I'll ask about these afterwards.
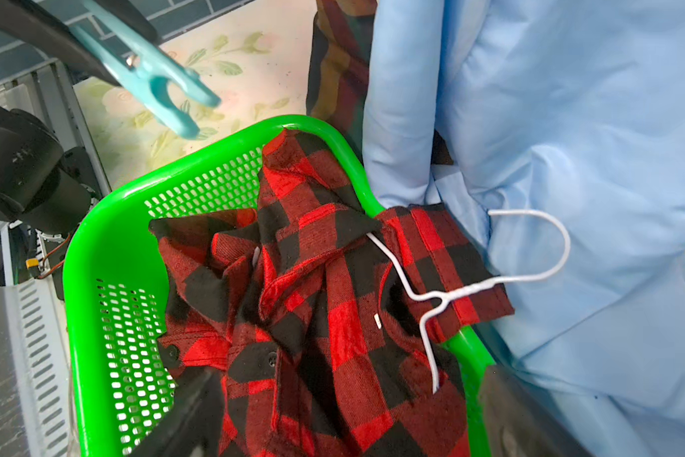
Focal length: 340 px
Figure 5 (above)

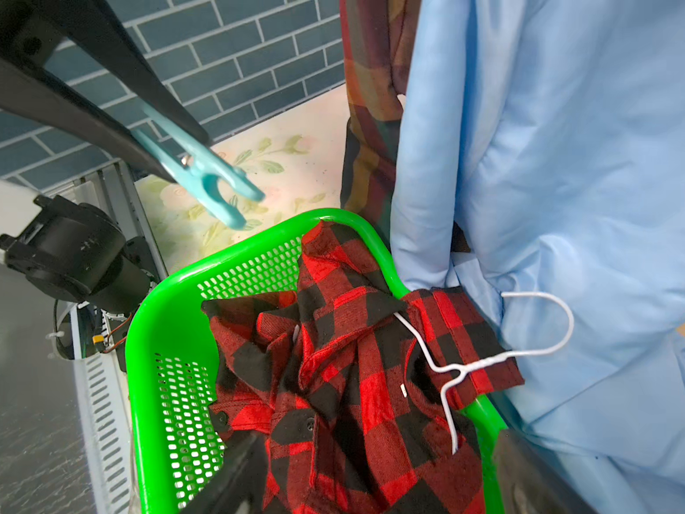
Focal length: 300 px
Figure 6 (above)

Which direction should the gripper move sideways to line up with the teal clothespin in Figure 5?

Left

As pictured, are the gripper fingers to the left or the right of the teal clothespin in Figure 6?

Right

